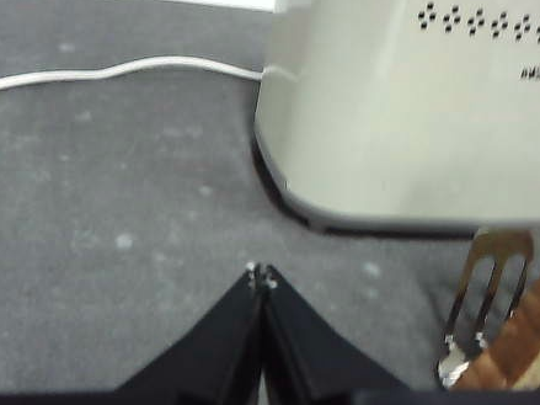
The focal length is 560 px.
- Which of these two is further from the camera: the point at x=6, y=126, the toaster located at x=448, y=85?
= point at x=6, y=126
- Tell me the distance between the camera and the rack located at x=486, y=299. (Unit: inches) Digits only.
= 12
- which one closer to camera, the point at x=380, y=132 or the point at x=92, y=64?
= point at x=380, y=132
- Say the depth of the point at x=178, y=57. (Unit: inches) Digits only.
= 22
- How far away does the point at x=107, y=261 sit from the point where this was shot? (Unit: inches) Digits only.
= 12
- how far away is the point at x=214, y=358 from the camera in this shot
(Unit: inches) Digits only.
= 4
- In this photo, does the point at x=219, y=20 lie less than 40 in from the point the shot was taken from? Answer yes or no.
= yes
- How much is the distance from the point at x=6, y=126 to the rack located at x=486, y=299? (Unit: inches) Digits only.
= 13
